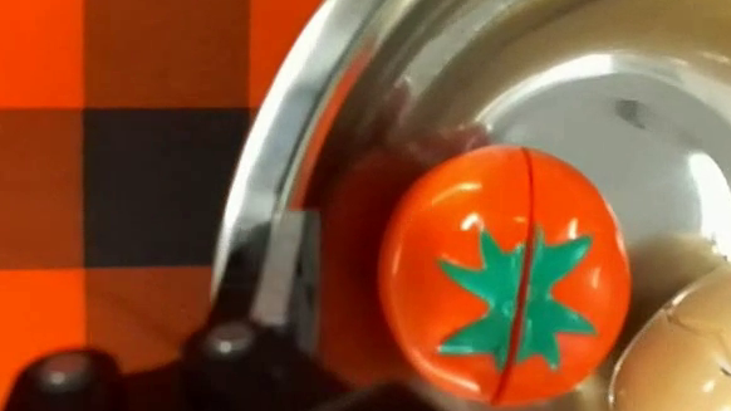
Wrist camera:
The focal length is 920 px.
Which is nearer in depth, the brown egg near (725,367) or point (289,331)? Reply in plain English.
Of the brown egg near (725,367) and point (289,331), the one in front from the camera's view is point (289,331).
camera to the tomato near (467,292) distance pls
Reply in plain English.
In this image, the depth of the tomato near (467,292) is roughly 204mm.
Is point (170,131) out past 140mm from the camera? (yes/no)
yes
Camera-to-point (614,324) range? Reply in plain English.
The distance from the camera to point (614,324) is 212mm.
